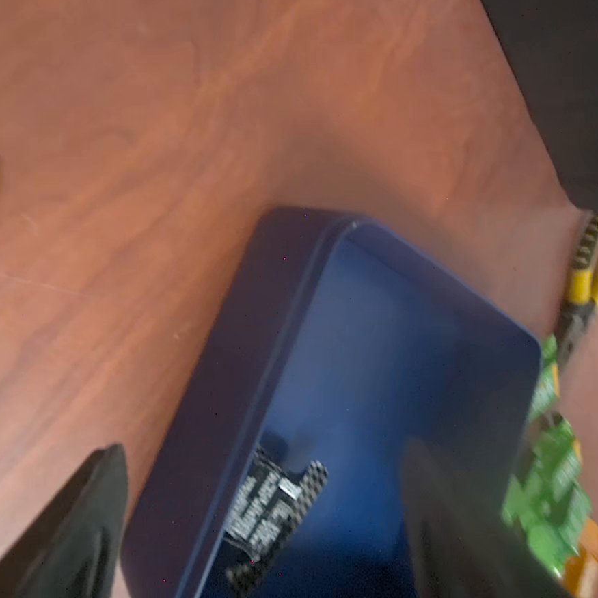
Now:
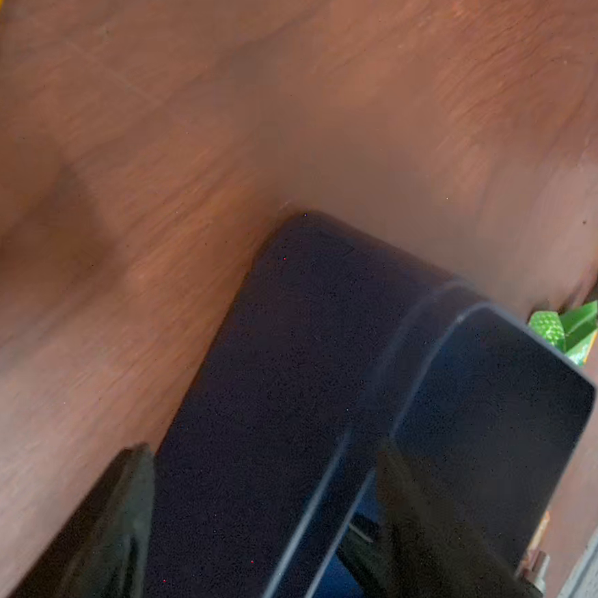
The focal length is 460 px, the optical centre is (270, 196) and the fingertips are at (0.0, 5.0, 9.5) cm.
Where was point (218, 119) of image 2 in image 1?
[119, 290]
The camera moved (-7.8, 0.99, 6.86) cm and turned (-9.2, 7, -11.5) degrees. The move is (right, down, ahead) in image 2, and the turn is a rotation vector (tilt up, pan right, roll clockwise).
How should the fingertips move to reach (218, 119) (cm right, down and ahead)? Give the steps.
Same point in image 1: (119, 290)
Lens distortion: small
With the camera's turn undone = (119, 290) rotated by (9.2, -7, 11.5) degrees = (48, 179)
Parallax in x = 48 - 218 = -170 px
Pixels from centre = 48 - 270 = -222 px
Depth = (focal length * move right - pixels from centre * move ahead) / parallax = (460 * (-7.8) - (-222) * 6.86) / (-170) = (-3588 - (-1522.92)) / (-170) = -2065.08 / (-170) = 12.1 cm
Right of the camera = (x - centre x) * depth / focal length = (218 - 270) * 12.1 / 460 = -1.4 cm
Down from the camera = (y - centre y) * depth / focal length = (119 - 196) * 12.1 / 460 = -2.0 cm
From the fingertips = (right, down, depth) - fingertips = (-1.4, -2.0, 12.1) - (0.0, 5.0, 9.5) = (-1.4, -7.0, 2.6) cm
Between the fingers? no
